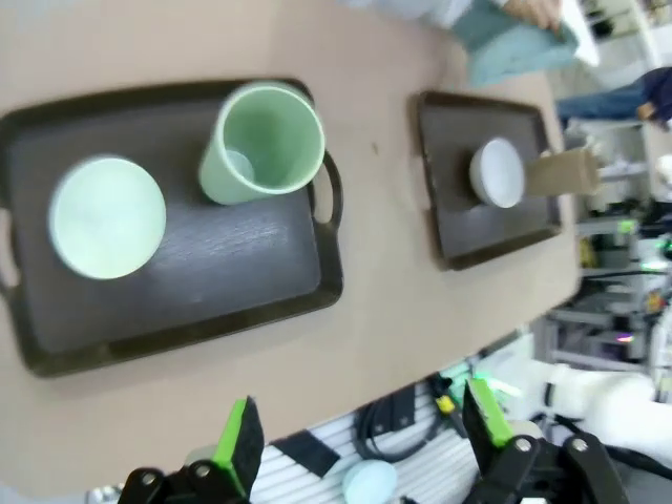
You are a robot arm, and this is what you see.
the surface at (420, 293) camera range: 25.4 in
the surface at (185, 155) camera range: 16.0 in
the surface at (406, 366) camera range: 24.9 in
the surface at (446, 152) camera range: 24.6 in
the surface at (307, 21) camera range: 19.7 in
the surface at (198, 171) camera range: 16.2 in
